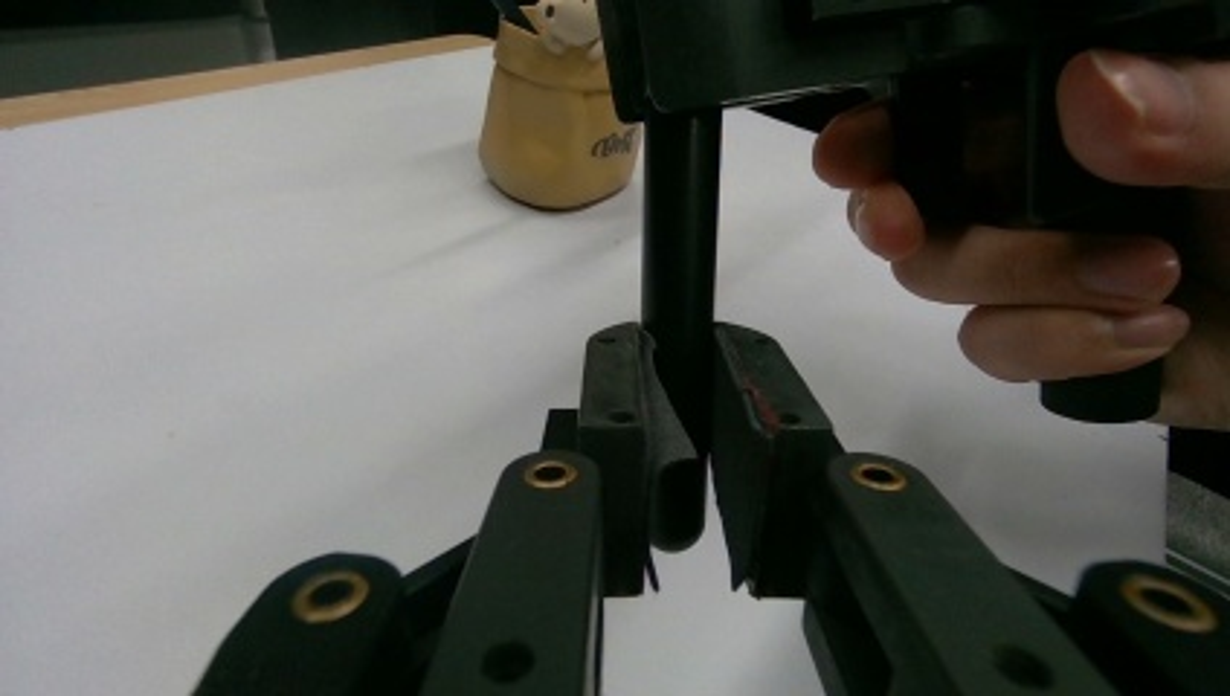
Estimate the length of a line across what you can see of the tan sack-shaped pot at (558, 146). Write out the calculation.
Physical size ≈ 7.1 cm
Edge pixels: (549, 206), (574, 48)
Size in pixels = √((574 − 549)² + (206 − 48)²) = 160 px
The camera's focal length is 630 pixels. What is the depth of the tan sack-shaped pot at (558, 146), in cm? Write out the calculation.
Distance = focal length × physical size ÷ size in pixels = 630 × 7.1 ÷ 160 = 28.0 cm
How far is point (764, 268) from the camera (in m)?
0.303
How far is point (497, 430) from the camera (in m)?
0.202
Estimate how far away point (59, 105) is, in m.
0.376
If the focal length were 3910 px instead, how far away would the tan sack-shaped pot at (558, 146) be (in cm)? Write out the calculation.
Distance = focal length × physical size ÷ size in pixels = 3910 × 7.1 ÷ 160 = 173.5 cm
